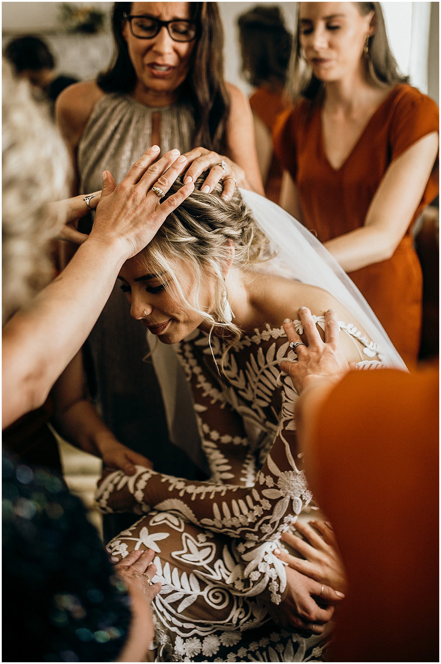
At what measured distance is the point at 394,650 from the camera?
21.0 inches

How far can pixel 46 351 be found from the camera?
2.06 feet

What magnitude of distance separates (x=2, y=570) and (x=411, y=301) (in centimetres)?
121

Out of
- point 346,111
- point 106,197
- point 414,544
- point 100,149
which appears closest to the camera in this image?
point 414,544

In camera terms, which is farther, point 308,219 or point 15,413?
point 308,219

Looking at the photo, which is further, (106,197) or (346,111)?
(346,111)

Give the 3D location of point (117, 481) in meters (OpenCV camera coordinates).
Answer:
(-0.21, 0.31, 1.05)

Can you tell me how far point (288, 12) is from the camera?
5.93ft

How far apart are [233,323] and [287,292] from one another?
0.12 m

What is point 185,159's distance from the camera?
0.81 meters

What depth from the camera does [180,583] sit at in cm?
90

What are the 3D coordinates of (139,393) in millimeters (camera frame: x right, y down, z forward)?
(-183, 140, 1146)

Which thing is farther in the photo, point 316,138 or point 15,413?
point 316,138

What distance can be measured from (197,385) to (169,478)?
0.22 m

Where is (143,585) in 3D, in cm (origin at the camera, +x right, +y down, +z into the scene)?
(-13, 42, 84)

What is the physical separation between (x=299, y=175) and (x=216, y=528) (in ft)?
3.42

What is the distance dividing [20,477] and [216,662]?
59 centimetres

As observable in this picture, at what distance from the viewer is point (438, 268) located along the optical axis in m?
1.64

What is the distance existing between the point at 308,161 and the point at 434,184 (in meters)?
0.36

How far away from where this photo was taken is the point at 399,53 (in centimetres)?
154

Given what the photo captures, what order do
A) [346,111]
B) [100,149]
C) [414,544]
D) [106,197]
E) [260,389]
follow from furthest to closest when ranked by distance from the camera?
[346,111] > [100,149] > [260,389] > [106,197] > [414,544]

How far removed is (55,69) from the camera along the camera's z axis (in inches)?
80.4

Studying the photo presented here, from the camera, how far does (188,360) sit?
1.13 meters
